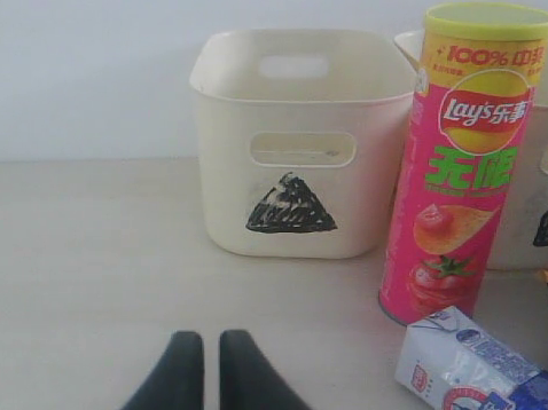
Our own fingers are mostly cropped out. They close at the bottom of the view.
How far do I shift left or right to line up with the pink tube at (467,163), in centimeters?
It's 15.2 cm right.
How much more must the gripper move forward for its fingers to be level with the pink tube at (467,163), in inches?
Looks like 9.3 in.
